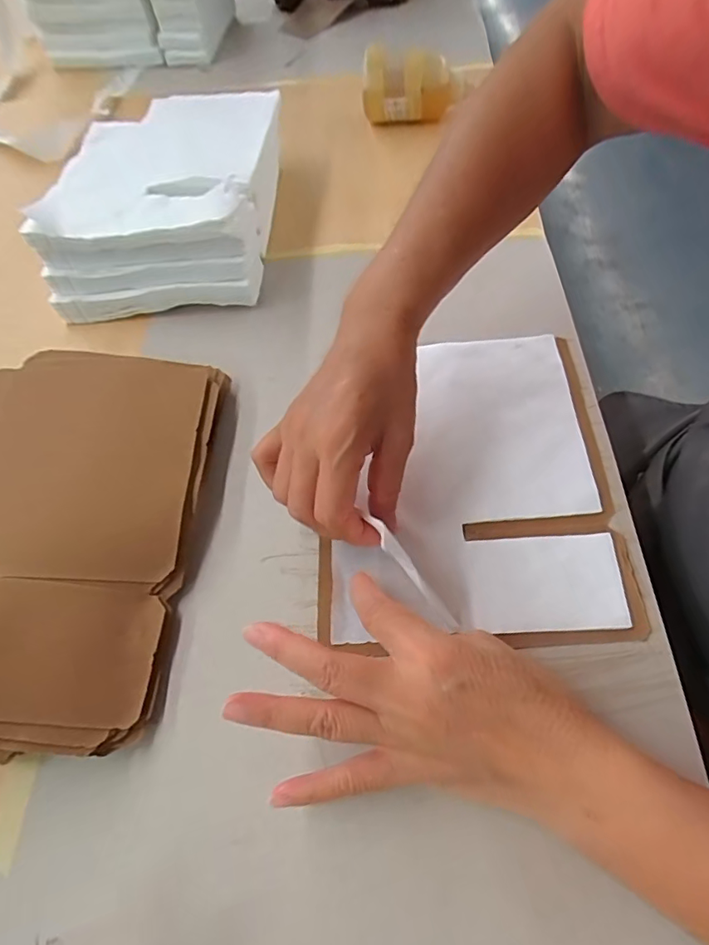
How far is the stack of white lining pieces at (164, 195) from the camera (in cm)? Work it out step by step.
Opposite edges: (24, 211), (274, 211)
Actual size ≈ 24.2 cm
Size in pixels = 274 − 24 = 250 px
Focal length ≈ 500 px
Distance = focal length × actual size ÷ size in pixels = 500 × 24.2 ÷ 250 = 48.4 cm
